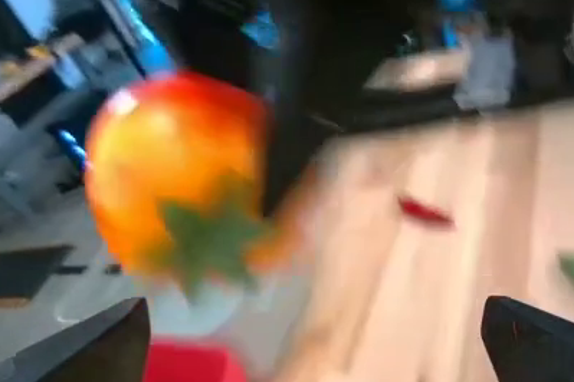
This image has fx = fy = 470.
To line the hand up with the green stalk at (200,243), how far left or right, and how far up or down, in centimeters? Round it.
Slide 3 centimetres to the left and 1 centimetre up.

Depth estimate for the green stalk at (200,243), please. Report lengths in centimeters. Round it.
That's 14 centimetres.

